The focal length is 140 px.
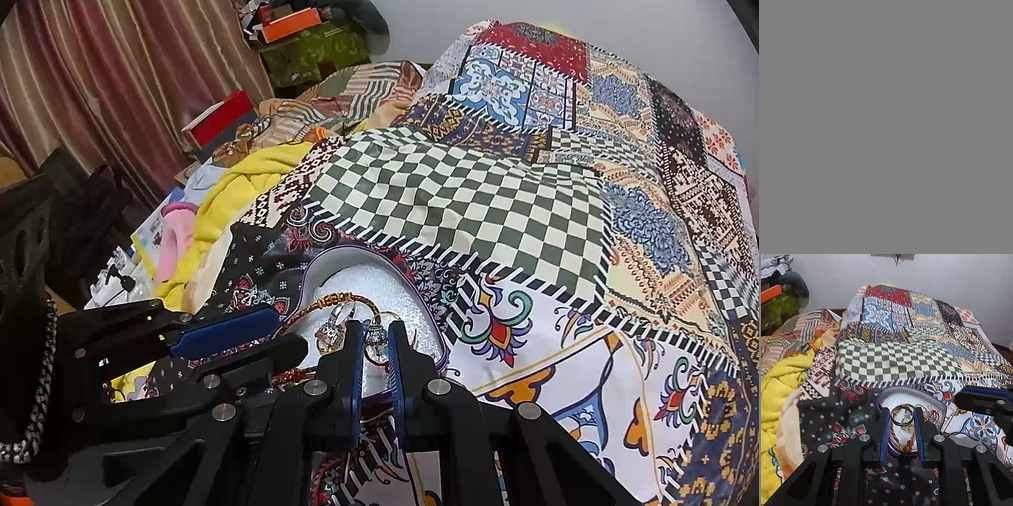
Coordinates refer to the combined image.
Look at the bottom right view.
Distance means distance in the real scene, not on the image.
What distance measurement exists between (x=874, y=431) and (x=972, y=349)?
55.3 centimetres

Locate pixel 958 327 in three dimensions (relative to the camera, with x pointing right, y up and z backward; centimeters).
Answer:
(35.1, 26.3, -59.0)

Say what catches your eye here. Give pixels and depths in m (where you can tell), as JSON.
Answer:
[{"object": "tray", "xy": [941, 410], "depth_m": 0.190}, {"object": "bangle", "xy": [902, 417]}]

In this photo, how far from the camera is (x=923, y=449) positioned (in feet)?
0.239

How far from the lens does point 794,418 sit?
199mm

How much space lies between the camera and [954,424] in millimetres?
202

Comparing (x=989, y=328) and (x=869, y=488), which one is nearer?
(x=869, y=488)

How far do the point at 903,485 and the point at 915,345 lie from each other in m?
0.322

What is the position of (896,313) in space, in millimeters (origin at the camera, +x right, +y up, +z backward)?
(36, 294, -558)

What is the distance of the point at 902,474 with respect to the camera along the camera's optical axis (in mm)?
144

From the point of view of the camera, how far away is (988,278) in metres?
0.932

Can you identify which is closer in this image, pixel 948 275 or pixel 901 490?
pixel 901 490

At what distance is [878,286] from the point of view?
0.638 meters

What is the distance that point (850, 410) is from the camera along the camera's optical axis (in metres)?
0.195

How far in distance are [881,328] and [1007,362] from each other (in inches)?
22.00

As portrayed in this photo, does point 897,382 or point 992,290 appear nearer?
point 897,382

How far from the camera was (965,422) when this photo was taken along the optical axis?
207 millimetres

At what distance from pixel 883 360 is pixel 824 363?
0.130 metres
